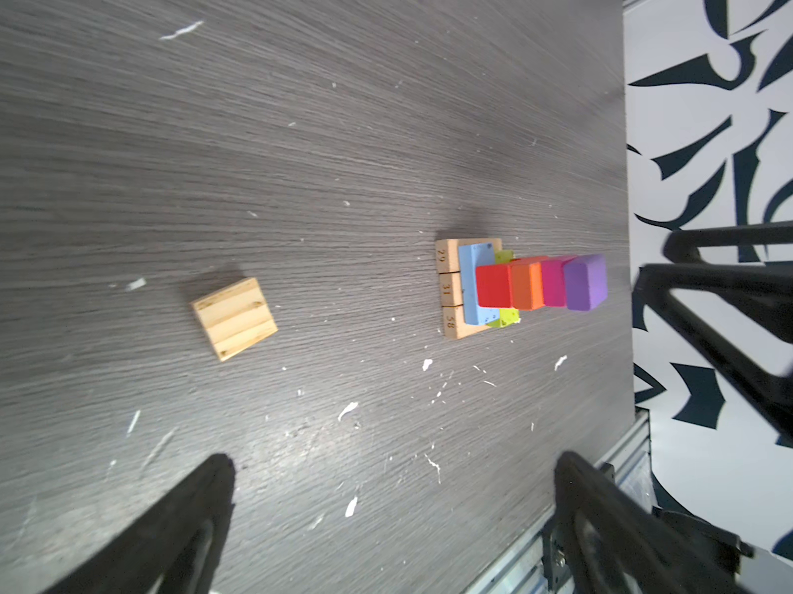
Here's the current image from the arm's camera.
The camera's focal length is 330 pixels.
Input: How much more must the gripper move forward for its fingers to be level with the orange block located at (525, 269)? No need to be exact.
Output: 14 cm
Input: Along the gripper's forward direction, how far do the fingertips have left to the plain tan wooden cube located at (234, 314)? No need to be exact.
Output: 8 cm
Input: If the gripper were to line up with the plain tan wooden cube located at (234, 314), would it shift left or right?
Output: left
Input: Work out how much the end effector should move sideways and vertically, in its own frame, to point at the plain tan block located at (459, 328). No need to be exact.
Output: 6 cm right / 6 cm down
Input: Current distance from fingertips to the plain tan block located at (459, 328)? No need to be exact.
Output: 18 cm
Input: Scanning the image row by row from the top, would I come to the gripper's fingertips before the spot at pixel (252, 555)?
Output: yes
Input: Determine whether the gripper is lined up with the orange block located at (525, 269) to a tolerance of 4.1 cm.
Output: no
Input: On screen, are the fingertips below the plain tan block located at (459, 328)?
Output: yes
